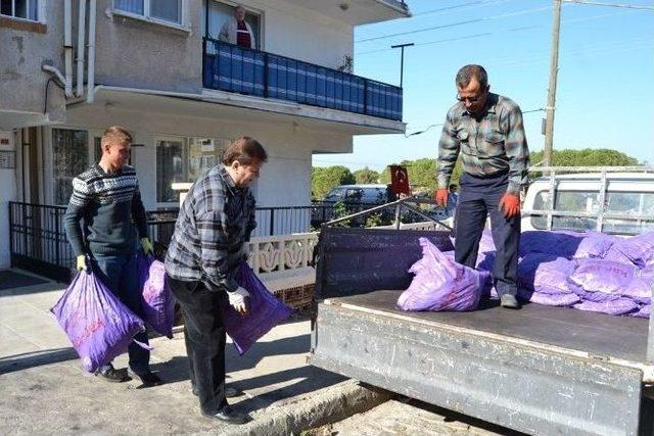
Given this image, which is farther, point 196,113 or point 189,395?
point 196,113

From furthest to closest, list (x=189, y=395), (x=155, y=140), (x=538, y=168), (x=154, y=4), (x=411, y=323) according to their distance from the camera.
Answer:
(x=155, y=140)
(x=154, y=4)
(x=538, y=168)
(x=189, y=395)
(x=411, y=323)

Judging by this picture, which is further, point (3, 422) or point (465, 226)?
point (465, 226)

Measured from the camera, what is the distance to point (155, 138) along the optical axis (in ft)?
35.0

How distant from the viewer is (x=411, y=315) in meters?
3.57

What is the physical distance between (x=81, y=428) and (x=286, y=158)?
1035 cm

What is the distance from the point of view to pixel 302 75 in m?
12.4

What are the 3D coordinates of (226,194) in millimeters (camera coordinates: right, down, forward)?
(-566, -132, 3332)

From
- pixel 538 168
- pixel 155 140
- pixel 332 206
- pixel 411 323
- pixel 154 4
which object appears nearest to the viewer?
pixel 411 323

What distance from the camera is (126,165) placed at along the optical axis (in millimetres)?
4133

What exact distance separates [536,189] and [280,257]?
10.1 ft

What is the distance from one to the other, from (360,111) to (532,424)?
11.7 metres

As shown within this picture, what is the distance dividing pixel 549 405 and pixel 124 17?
25.8ft

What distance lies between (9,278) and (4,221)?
112 cm

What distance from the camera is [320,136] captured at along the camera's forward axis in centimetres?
1465

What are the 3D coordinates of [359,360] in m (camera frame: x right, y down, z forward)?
(0.19, 0.86, 3.56)

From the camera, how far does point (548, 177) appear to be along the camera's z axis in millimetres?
6742

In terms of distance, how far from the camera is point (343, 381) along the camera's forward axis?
14.8 feet

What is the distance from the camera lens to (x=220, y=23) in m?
12.0

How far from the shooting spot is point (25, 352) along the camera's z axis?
4809mm

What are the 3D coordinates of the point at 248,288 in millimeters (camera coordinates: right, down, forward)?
(-519, 468, 3930)

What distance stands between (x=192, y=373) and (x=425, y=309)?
1.58 metres
